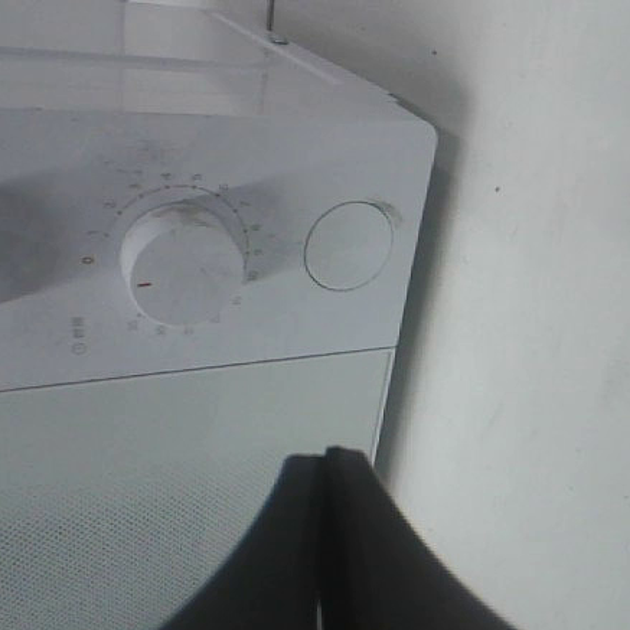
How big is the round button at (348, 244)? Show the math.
Actual size ≈ 3.3 cm
Edge pixels: (348, 203), (348, 290)
Size in the image = 290 − 203 = 87 px
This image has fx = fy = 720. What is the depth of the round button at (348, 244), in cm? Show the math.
Distance = focal length × actual size / size in the image = 720 × 3.3 / 87 = 27.3 cm
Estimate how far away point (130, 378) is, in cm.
25.6
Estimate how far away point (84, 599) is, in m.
0.29
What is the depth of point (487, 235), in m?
0.26
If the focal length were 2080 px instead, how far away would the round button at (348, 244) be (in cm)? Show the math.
Distance = focal length × actual size / size in the image = 2080 × 3.3 / 87 = 78.9 cm
